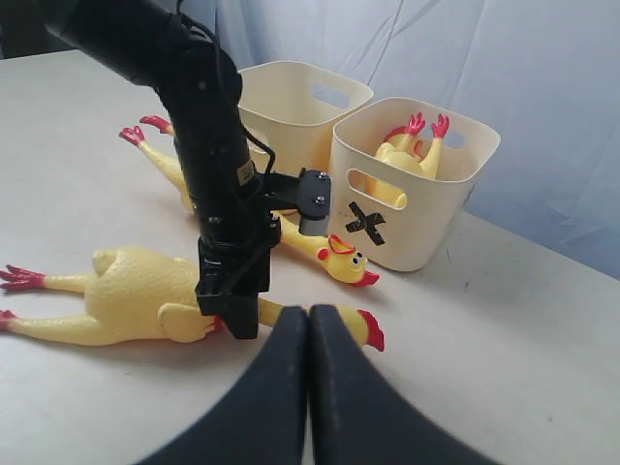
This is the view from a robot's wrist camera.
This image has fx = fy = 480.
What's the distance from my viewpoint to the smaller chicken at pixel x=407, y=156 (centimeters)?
The depth is 62.9 cm.
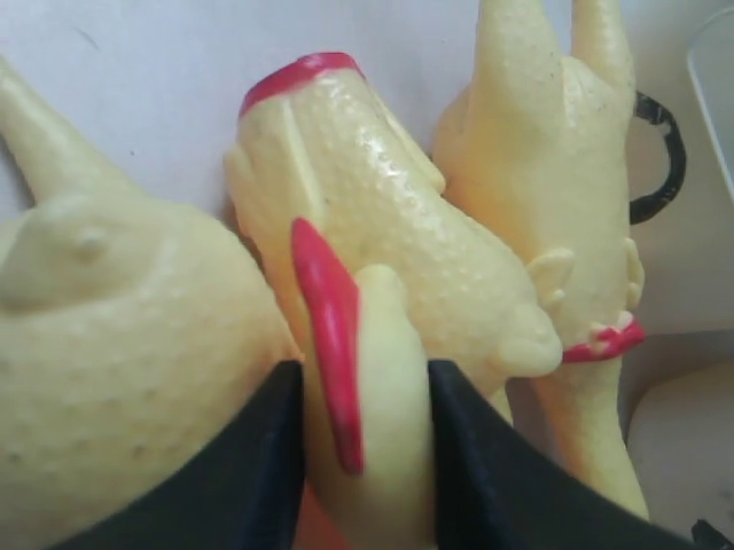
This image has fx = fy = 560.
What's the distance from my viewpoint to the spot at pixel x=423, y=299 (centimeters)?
The depth is 15.5 cm.
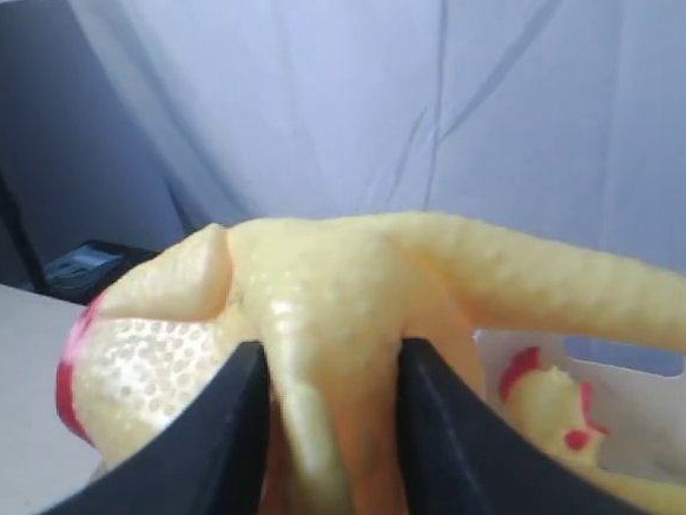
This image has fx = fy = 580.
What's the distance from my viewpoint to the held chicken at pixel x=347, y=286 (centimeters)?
The depth is 10.9 cm.
